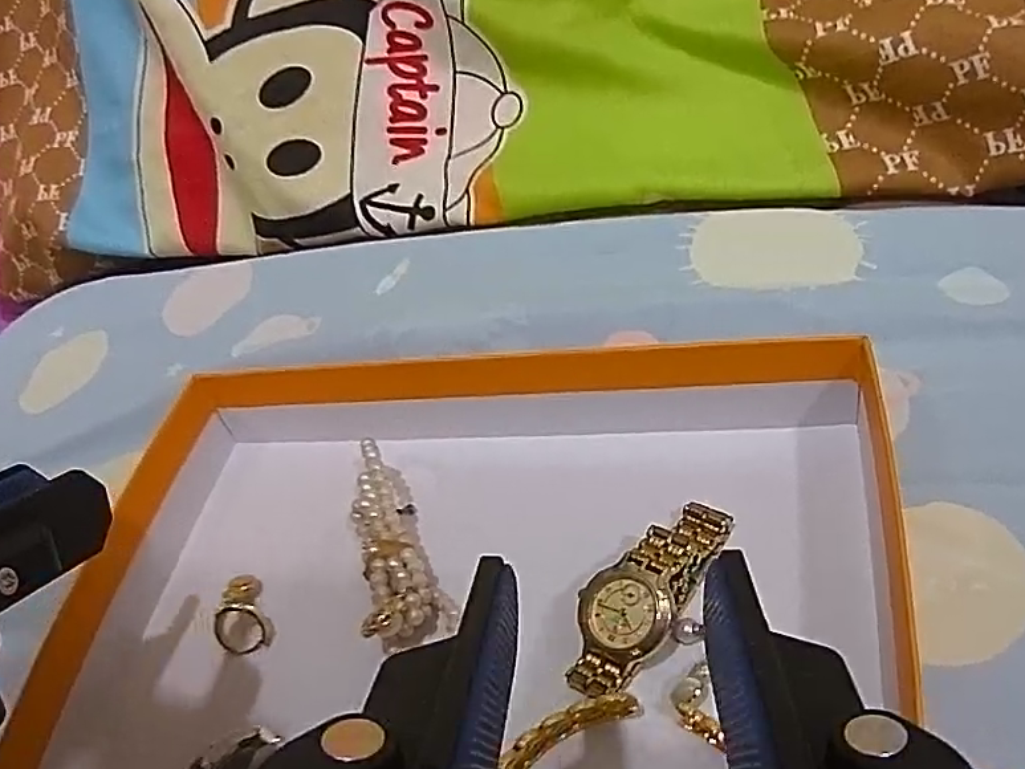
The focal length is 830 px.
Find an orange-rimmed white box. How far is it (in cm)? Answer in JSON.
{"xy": [540, 462], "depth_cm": 23.0}
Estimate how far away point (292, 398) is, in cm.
24.1
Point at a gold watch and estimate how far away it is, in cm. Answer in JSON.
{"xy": [629, 605], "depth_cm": 18.0}
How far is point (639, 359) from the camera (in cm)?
21.6
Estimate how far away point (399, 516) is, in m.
0.210
